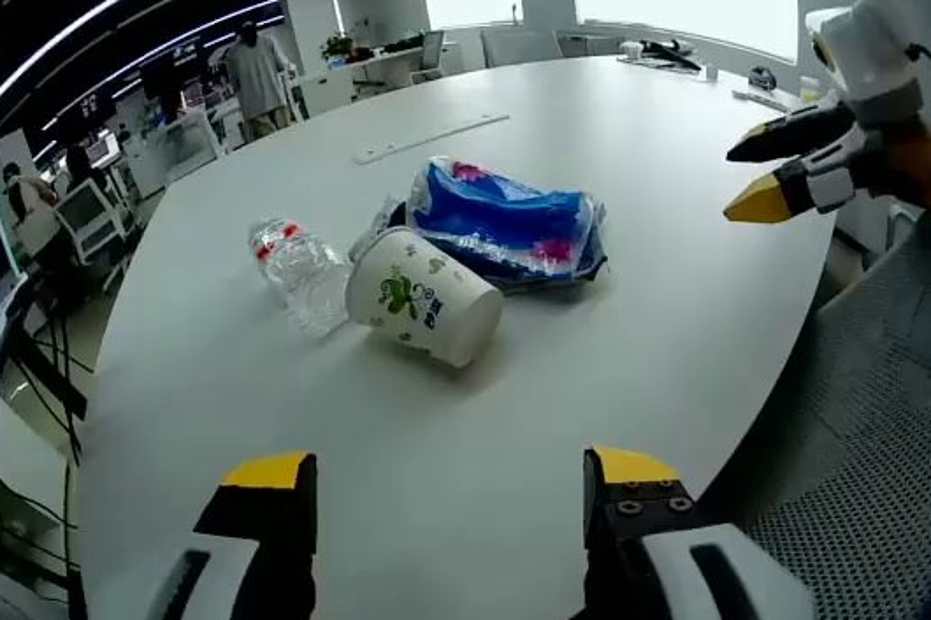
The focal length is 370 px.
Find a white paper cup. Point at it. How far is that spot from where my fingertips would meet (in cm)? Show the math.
Where the fingertips would meet: at (443, 433), depth ≈ 12.4 cm
White paper cup: at (413, 294), depth ≈ 21.1 cm
Forward = object depth - fingertip depth = 21.1 - 12.4 = 8.7 cm
Right of the fingertips ≈ -1.8 cm
Down from the fingertips ≈ -4.8 cm
Straight-line distance = √(forward² + right² + down²) = √(8.7² + (-1.8)² + (-4.8)²) = 10.1 cm
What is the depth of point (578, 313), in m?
0.25
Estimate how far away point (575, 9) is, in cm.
224.0
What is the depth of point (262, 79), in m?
2.09
